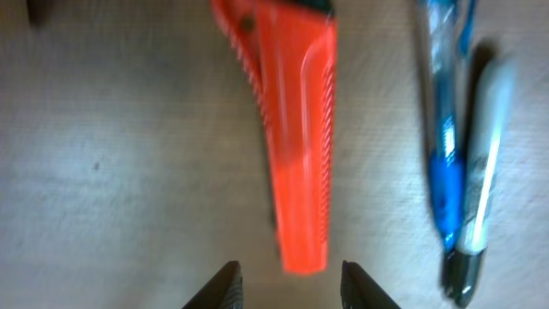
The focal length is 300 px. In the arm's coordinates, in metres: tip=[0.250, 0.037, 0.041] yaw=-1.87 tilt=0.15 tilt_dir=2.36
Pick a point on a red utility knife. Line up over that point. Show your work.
Red utility knife: at (280, 31)
Going straight down, the gripper lands at: (299, 197)
Gap right in the image ≈ -0.006 m
Gap up in the image ≈ 0.066 m
Image right, in the arm's axes = (cos(yaw), sin(yaw)) = (cos(-1.87), sin(-1.87)) = (-0.295, -0.956)
Image up, in the arm's axes = (-sin(yaw), cos(yaw)) = (0.956, -0.295)
Move = gap right × image right + gap up × image up = -0.006 × (-0.295, -0.956) + 0.066 × (0.956, -0.295) = (0.065, -0.014) m
New position = tip + move = (0.250, 0.037) + (0.065, -0.014) = (0.315, 0.023) m
Length of the move = √(0.065² + (-0.014)²) = 0.066 m
Lined up before moving (within 0.02 m)? 0.066 ≥ 0.02, so no
